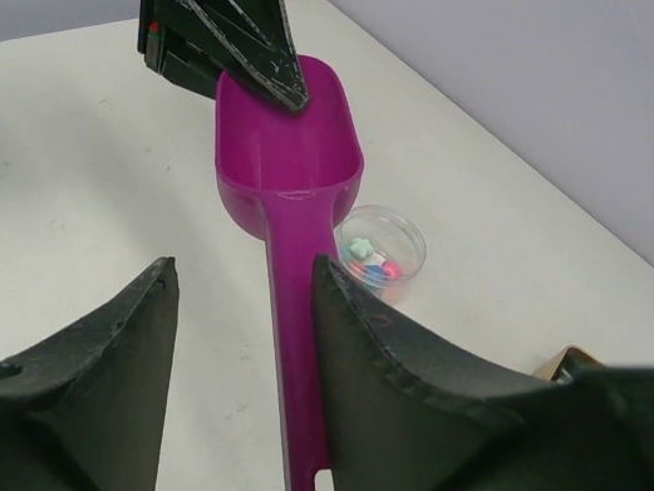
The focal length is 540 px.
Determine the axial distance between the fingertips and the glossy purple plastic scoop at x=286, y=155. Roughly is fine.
~10 cm
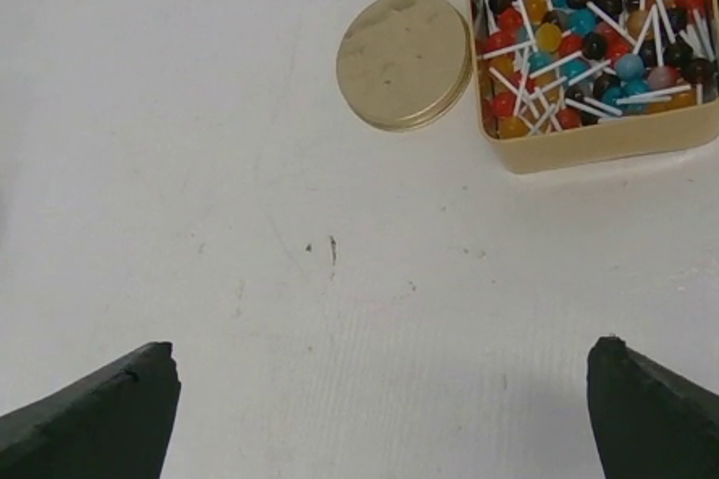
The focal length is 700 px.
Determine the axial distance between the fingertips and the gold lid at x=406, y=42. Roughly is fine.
~28 cm
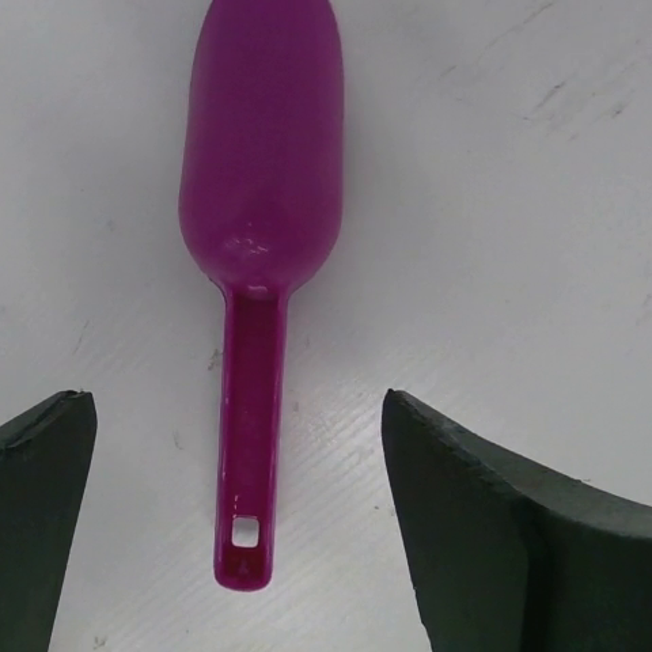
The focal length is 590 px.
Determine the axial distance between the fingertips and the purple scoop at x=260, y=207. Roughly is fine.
~7 cm
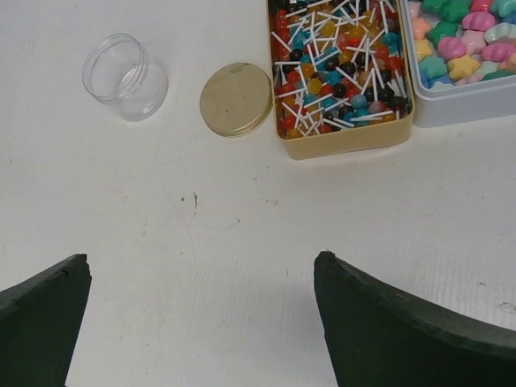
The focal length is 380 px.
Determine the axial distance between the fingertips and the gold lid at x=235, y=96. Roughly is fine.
~28 cm
